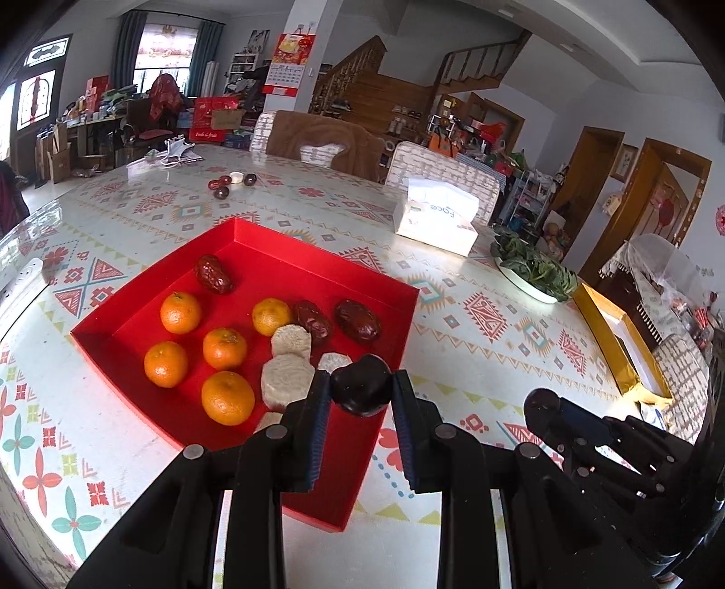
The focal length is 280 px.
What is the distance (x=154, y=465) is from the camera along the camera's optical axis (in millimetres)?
120

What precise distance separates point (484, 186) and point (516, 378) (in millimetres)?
830

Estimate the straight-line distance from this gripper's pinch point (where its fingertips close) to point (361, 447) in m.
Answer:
0.080

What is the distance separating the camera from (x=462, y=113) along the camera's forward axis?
2524mm

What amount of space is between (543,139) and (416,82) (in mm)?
2400

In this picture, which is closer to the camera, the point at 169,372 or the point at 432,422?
the point at 432,422

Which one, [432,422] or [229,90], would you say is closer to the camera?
[432,422]

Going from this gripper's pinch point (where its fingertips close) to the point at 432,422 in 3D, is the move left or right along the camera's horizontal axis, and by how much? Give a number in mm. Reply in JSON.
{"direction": "right", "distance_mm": 23}

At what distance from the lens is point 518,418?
23.1 centimetres

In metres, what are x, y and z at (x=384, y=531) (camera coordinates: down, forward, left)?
(0.145, 0.135, -0.014)

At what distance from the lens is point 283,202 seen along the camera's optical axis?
1.473 feet

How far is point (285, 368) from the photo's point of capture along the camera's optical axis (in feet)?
0.575

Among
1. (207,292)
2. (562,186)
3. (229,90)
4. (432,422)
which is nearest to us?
(432,422)

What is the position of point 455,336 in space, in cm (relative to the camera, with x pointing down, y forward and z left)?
(3.5, 30.1, -10.6)

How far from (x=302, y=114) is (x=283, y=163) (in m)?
0.321

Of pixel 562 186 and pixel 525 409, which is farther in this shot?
pixel 562 186

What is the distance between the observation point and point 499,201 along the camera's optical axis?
11.757 feet

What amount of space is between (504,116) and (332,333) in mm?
5154

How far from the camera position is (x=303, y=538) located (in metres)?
0.120

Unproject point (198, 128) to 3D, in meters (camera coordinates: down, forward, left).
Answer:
(-1.705, 1.948, 1.575)

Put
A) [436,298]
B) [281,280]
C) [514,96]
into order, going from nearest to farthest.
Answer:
[281,280]
[436,298]
[514,96]

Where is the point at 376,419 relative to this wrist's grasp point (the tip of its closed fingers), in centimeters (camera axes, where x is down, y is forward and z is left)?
(4.6, 5.7, -1.1)

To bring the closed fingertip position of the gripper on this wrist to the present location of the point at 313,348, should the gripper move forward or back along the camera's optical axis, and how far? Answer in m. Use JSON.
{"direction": "forward", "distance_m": 0.101}

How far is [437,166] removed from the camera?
0.852 metres

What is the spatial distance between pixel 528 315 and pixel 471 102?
4581 millimetres

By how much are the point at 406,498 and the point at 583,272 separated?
3131mm

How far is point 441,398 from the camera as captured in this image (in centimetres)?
23.2
